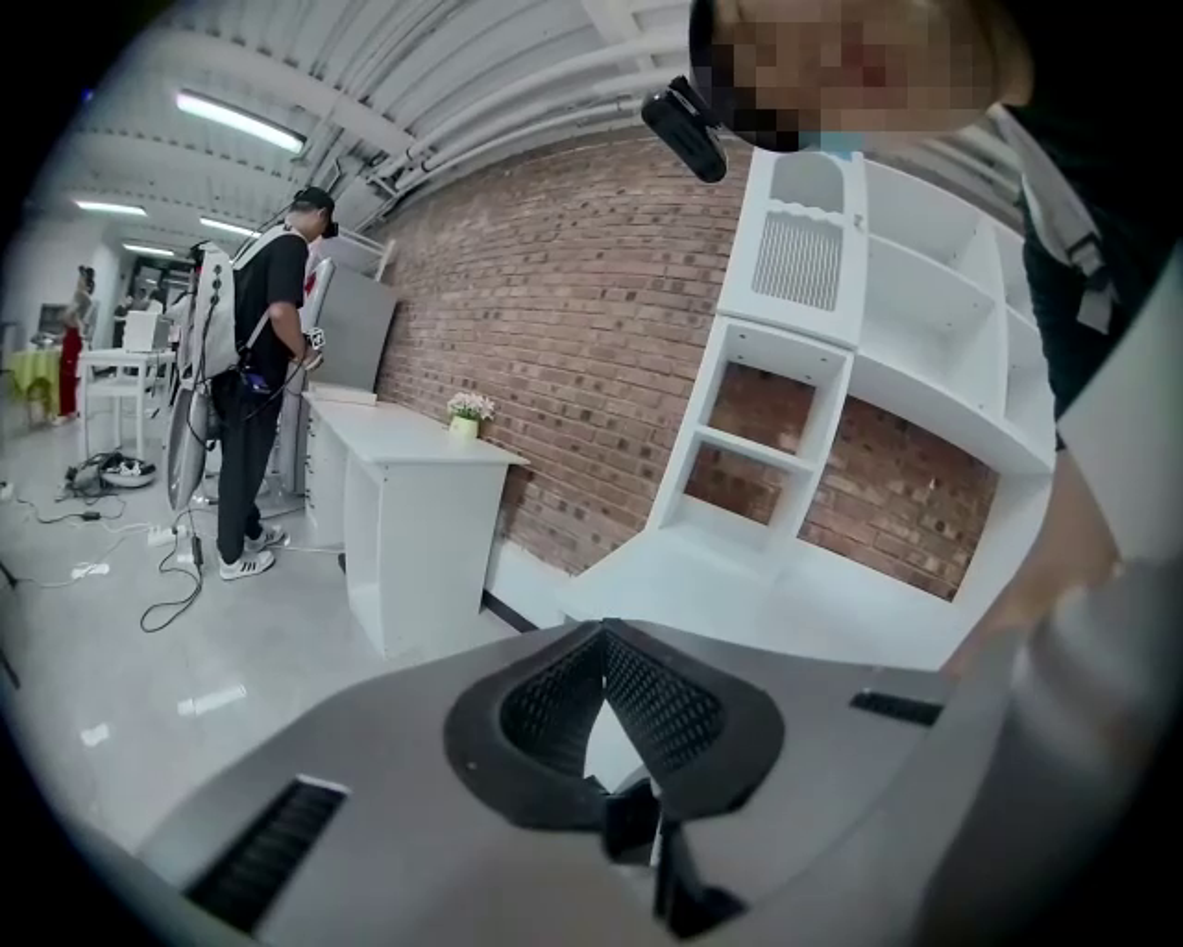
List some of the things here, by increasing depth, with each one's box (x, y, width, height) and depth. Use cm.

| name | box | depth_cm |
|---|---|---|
| white desk | [305, 394, 220, 268] | 69.2 |
| potted flower | [447, 392, 48, 46] | 108.4 |

